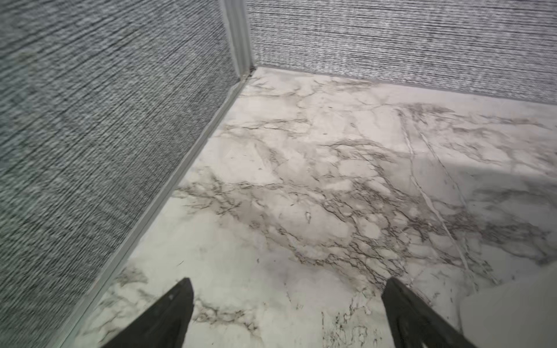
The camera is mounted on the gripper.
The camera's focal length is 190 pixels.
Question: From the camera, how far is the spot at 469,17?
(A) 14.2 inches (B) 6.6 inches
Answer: (A) 14.2 inches

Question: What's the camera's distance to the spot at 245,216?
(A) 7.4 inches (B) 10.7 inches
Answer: (B) 10.7 inches

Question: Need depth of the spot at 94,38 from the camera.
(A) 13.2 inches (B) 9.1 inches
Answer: (B) 9.1 inches

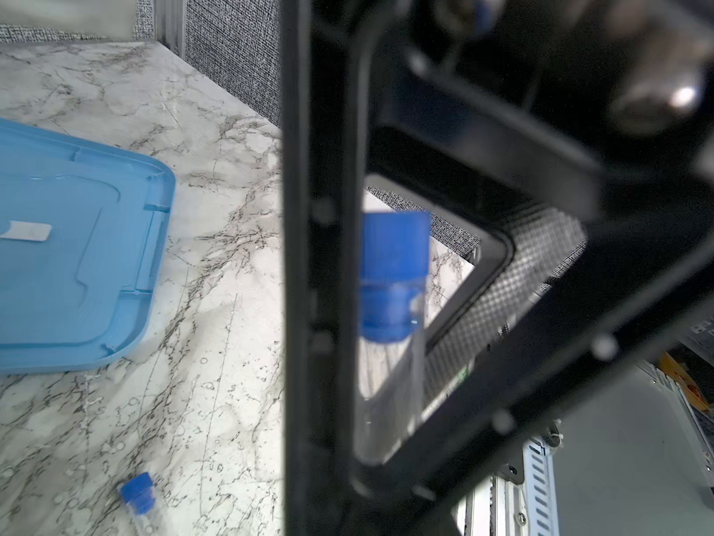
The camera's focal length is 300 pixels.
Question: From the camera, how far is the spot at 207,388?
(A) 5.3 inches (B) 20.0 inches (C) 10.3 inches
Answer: (C) 10.3 inches

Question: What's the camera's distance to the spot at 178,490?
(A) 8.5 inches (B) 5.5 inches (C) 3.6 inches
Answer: (A) 8.5 inches

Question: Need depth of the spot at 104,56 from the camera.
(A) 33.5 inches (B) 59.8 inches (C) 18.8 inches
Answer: (C) 18.8 inches

